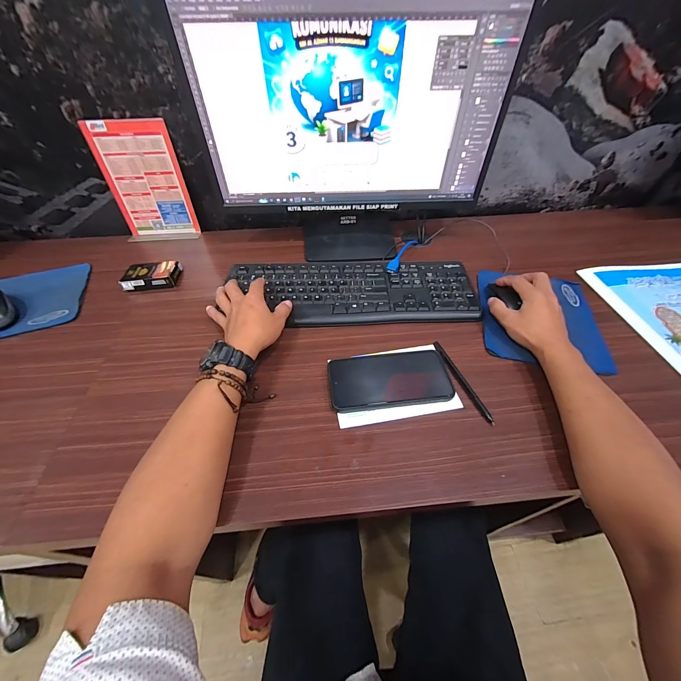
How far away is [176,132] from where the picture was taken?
0.570 metres

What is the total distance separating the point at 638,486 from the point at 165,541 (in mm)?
422

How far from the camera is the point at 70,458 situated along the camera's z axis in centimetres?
34.9

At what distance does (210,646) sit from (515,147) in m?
1.426

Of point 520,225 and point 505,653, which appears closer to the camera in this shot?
point 505,653

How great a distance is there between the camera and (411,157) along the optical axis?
52.5cm

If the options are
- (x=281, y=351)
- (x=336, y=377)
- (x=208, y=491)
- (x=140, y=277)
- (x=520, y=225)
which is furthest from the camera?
(x=520, y=225)

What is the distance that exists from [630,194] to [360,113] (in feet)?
2.416

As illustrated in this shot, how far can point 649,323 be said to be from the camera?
47.7cm

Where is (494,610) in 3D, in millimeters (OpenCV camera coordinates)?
(235, 413, 456)

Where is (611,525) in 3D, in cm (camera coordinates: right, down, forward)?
(25.7, 17.5, 28.3)

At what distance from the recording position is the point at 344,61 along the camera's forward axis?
0.430m

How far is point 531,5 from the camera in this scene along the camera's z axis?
395 mm

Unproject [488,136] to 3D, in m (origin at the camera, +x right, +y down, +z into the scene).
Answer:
(0.250, -0.346, 0.504)

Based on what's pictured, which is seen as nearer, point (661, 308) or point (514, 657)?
point (514, 657)

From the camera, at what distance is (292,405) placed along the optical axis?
1.296ft

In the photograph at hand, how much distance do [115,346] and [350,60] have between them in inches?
21.68

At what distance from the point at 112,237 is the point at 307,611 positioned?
0.853 metres

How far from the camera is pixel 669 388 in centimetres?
41.7

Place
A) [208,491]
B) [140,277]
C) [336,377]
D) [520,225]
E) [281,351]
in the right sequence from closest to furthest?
[208,491] < [336,377] < [281,351] < [140,277] < [520,225]

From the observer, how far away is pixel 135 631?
0.662 ft

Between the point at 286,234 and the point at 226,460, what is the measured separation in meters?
0.516

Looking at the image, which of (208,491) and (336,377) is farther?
(336,377)
